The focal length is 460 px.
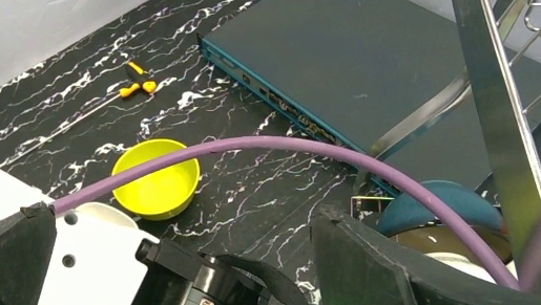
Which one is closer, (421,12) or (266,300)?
(266,300)

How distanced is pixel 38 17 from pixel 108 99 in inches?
7.35

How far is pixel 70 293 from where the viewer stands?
0.648 feet

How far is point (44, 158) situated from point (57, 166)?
26 mm

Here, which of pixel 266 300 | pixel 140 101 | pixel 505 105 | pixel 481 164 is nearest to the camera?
pixel 505 105

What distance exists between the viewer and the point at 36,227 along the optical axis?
12.3cm

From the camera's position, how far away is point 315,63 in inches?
27.34

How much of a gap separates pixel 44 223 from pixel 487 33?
216mm

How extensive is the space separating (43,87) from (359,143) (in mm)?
516

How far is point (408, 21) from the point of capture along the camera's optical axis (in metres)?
0.746

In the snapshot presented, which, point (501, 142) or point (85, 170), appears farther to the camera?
point (85, 170)

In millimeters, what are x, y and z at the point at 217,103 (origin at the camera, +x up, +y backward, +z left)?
(76, -701, 83)

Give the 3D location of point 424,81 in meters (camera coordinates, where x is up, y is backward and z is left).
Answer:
(0.099, -0.671, -0.211)

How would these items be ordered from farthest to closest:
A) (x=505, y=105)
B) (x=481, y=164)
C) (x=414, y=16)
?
(x=414, y=16), (x=481, y=164), (x=505, y=105)

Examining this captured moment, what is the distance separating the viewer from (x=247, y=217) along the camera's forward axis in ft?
1.923

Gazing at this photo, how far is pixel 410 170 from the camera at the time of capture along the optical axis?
1.899 ft

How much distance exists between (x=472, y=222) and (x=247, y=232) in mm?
258

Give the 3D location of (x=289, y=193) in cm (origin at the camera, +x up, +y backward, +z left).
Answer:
(-5.4, -60.8, -2.2)

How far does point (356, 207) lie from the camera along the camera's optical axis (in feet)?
1.937

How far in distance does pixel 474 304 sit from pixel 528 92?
687 mm

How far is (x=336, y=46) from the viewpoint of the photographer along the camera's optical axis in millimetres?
714

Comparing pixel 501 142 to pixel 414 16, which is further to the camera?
pixel 414 16

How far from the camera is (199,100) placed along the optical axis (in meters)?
0.705
